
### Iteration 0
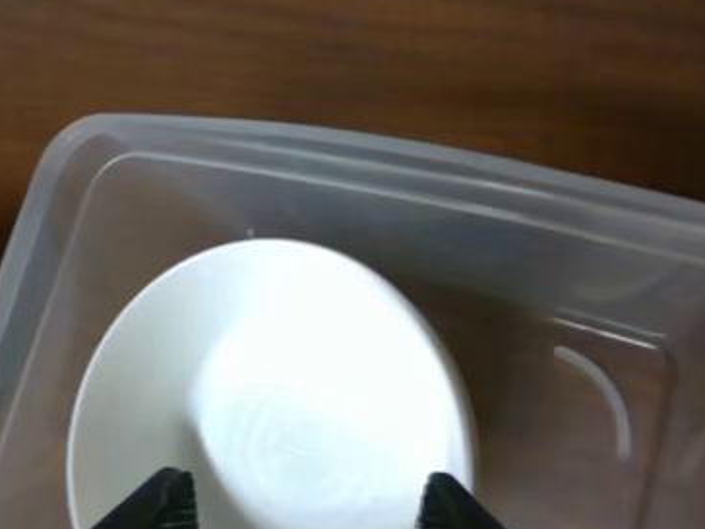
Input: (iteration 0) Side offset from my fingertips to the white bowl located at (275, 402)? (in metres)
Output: Left 0.009 m.

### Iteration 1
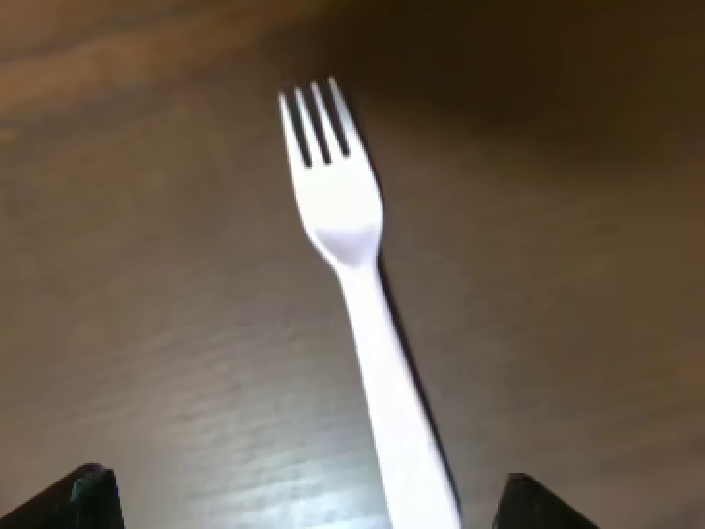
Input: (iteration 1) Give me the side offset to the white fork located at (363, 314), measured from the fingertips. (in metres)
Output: Right 0.020 m.
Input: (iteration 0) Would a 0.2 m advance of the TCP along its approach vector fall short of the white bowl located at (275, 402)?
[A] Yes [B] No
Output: B
